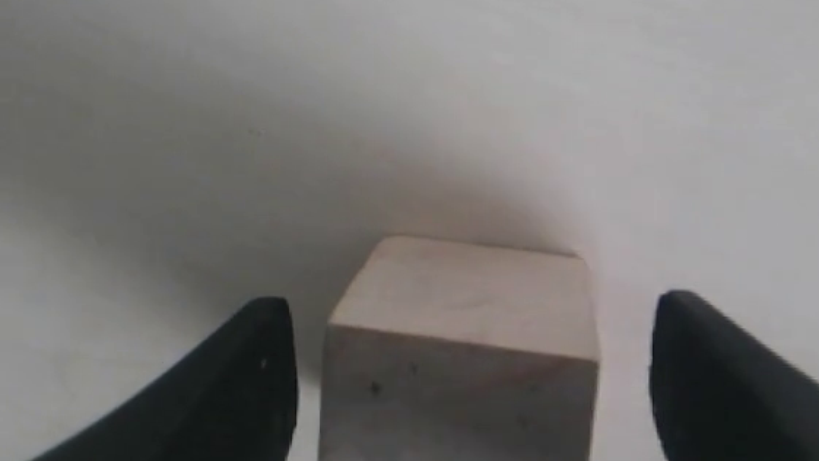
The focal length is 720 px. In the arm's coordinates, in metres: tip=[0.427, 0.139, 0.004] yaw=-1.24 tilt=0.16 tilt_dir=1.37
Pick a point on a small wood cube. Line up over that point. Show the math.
Small wood cube: at (459, 384)
Where the gripper would land: (474, 350)
Error right in the image ≈ 0.000 m
Error up in the image ≈ 0.005 m, after correcting for the viewing angle (in raw pixels, the point is below the landing spot)
Image right, in the arm's axes = (cos(yaw), sin(yaw)) = (cos(-1.24), sin(-1.24)) = (0.325, -0.946)
Image up, in the arm's axes = (-sin(yaw), cos(yaw)) = (0.946, 0.325)
Move = error right × image right + error up × image up = 0.000 × (0.325, -0.946) + 0.005 × (0.946, 0.325) = (0.005, 0.002) m
Goal = tip + move = (0.427, 0.139) + (0.005, 0.002) = (0.432, 0.141) m
Distance to move = √(0.005² + 0.002²) = 0.005 m
Lined up to begin with (within 0.02 m)? 0.005 < 0.02, so yes
